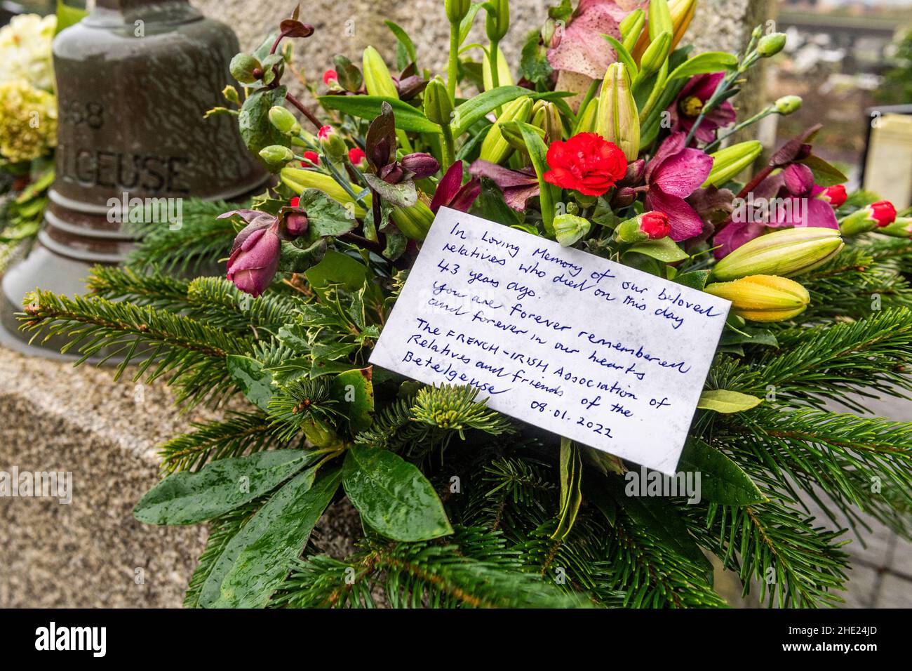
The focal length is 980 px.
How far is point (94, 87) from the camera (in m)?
0.872
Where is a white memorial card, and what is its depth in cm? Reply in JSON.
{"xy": [556, 336], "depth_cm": 57.0}
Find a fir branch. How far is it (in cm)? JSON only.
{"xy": [428, 577], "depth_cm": 50.2}
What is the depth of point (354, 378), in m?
0.569
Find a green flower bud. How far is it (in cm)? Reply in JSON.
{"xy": [781, 254], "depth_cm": 58.4}
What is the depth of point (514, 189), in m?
0.609
